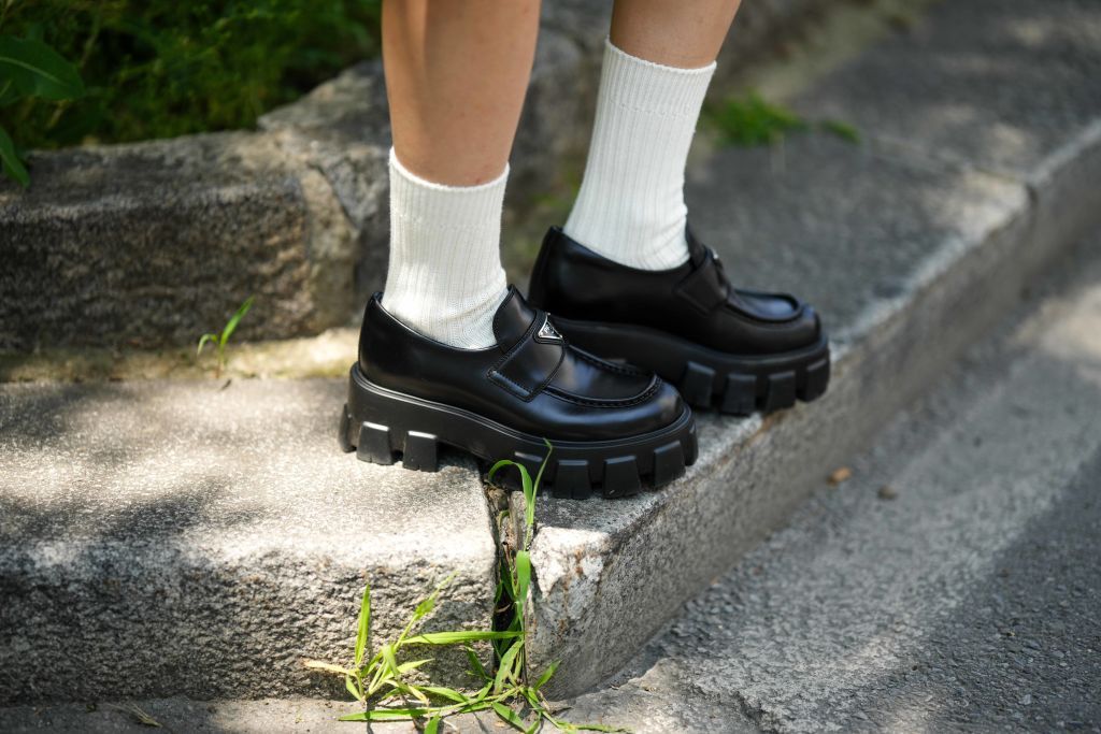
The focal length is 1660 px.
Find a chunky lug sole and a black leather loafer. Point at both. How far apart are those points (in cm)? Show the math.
Chunky lug sole: pixel (492, 442), depth ≈ 126.4 cm
Black leather loafer: pixel (515, 404), depth ≈ 124.9 cm
Gap across the image ≈ 3.4 cm
Depth gap = 126.4 − 124.9 = 1.5 cm
Distance = √(gap across the image² + depth gap²) = √(3.4² + 1.5²) = 3.7 cm
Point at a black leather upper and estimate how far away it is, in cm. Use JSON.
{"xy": [517, 376], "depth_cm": 125.0}
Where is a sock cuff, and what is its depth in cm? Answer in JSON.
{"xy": [445, 199], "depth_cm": 119.6}
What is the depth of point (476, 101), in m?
1.162
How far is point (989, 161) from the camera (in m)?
1.862
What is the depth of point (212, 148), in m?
1.442
